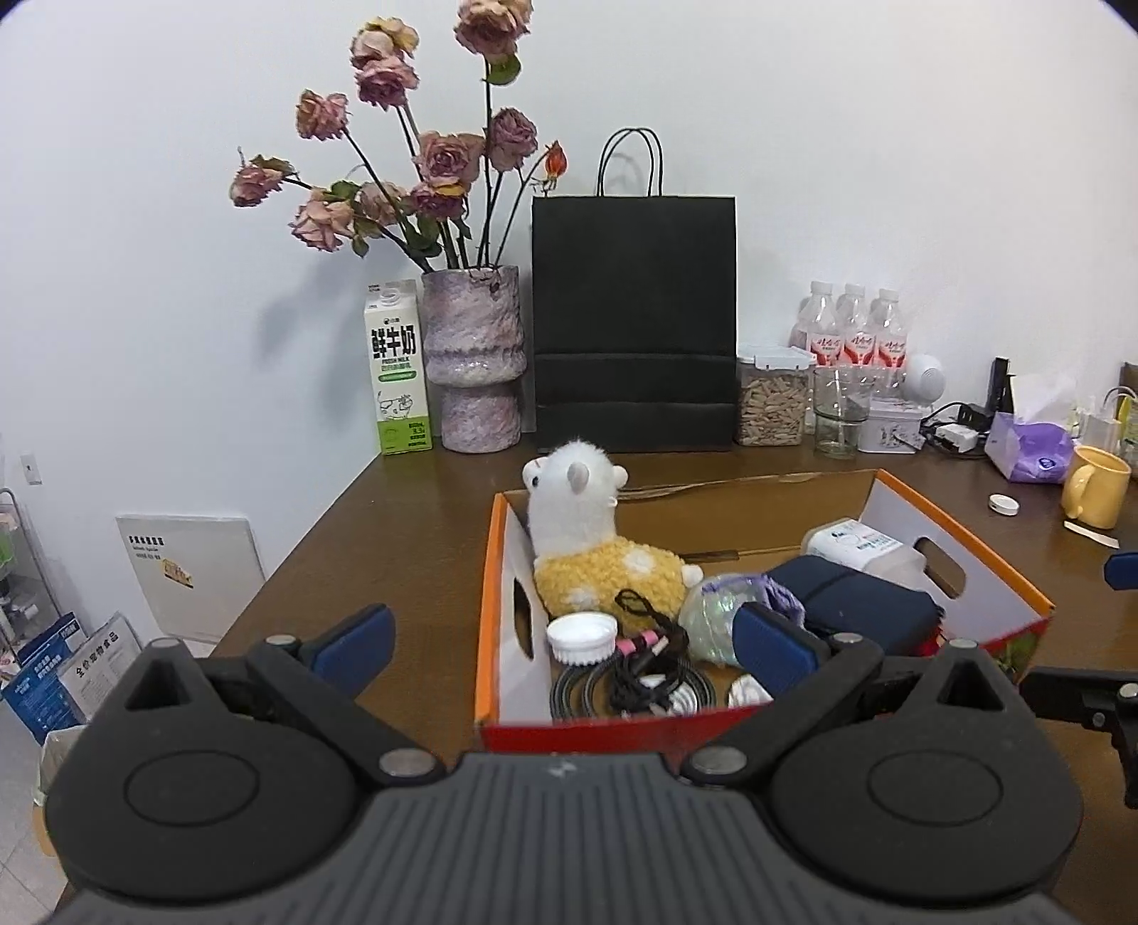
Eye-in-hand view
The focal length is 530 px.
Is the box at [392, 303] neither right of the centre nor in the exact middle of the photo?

Yes

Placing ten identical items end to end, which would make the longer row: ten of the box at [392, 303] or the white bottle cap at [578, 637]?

The box

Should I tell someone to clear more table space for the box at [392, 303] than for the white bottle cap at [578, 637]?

Yes

